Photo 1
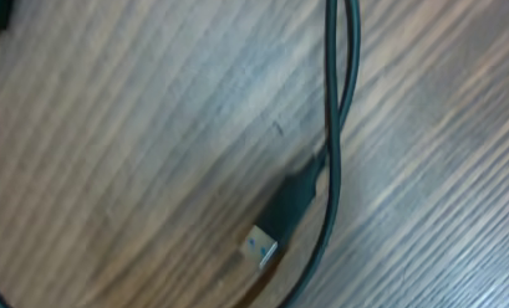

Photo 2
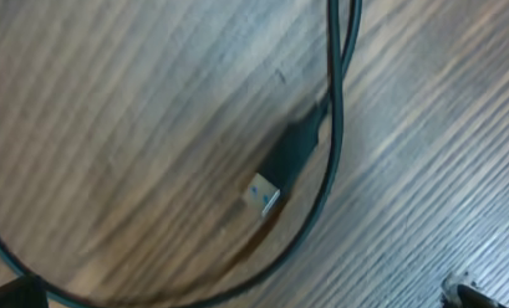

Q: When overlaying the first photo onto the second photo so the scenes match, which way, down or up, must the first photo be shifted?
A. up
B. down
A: A. up
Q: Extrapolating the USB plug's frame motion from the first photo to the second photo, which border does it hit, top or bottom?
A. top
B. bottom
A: A. top
